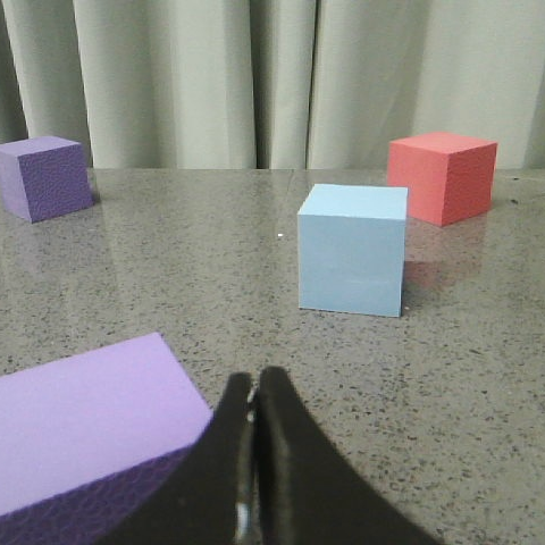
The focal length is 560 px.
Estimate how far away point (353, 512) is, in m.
0.068
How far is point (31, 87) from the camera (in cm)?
64.9
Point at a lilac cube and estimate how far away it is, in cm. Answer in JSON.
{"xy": [84, 436], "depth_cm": 15.5}
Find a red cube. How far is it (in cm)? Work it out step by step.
Location: (443, 176)
Edges: (388, 173), (493, 184)
Apparent size = sqrt((493 - 388)**2 + (184 - 173)**2) = 106 px
Actual size ~ 8.5 cm
Depth = focal length * actual size / apparent size = 560 * 8.5 / 106 = 44.9 cm
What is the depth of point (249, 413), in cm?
9.4
